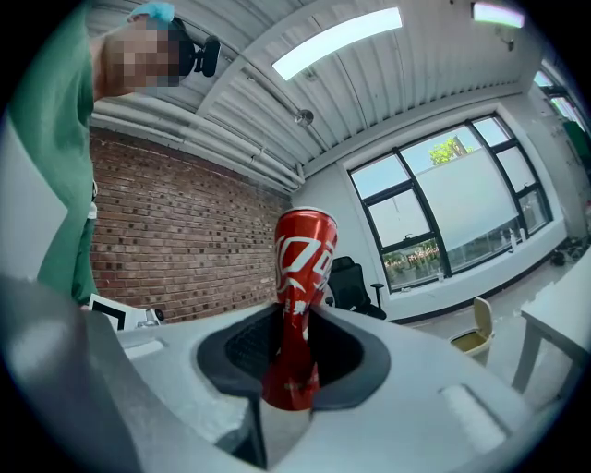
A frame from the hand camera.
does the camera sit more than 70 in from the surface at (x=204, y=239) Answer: No.
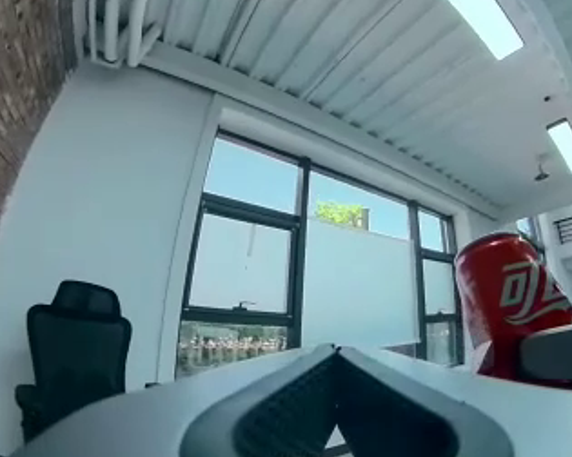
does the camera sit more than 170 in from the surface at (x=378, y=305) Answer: No.
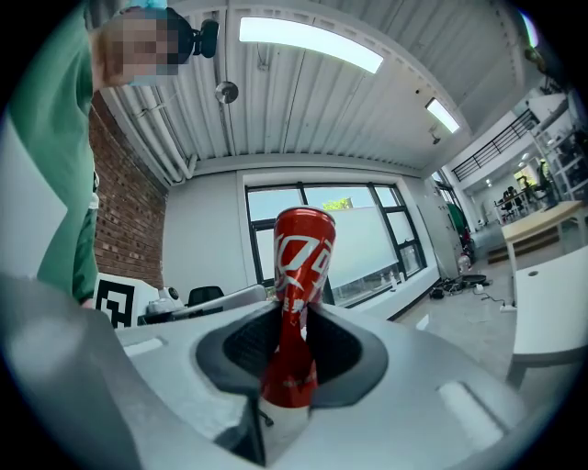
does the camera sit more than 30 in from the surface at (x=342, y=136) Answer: Yes.
